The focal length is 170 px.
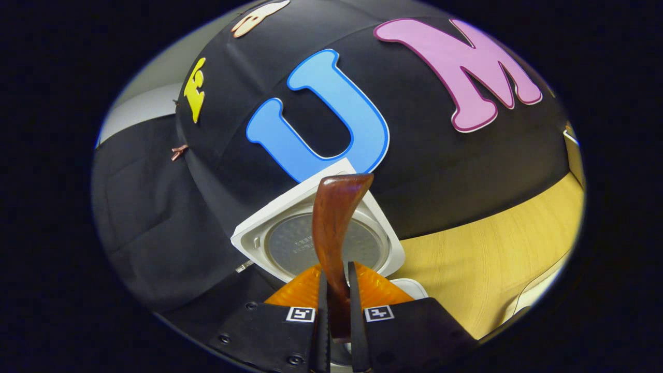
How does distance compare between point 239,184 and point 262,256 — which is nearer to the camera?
point 262,256

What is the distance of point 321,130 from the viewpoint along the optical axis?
323 millimetres

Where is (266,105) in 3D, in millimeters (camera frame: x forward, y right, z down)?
(307, -148, -221)

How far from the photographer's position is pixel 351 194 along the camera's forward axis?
86 mm

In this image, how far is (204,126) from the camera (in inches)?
15.64

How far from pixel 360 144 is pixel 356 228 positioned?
202 millimetres

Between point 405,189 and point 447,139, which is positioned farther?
point 405,189

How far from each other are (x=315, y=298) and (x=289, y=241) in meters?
0.135

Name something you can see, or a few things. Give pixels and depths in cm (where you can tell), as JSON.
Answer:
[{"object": "wooden table", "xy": [492, 264]}, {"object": "cooker lid", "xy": [279, 235], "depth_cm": 20.4}, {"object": "spoon handle", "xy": [334, 228], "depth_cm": 9.2}, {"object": "clear rice container", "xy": [538, 292]}]

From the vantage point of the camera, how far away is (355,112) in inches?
11.00

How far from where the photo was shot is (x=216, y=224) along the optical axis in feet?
1.899

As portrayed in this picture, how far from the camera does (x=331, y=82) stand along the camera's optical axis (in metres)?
0.252

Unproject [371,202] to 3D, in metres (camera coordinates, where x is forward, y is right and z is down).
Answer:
(0.173, 0.041, 0.013)

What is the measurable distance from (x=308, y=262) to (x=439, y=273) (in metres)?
0.378

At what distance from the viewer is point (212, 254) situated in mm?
483

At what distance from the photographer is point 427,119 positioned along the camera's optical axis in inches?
9.80

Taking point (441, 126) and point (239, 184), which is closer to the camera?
point (441, 126)

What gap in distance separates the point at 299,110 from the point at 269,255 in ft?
1.027
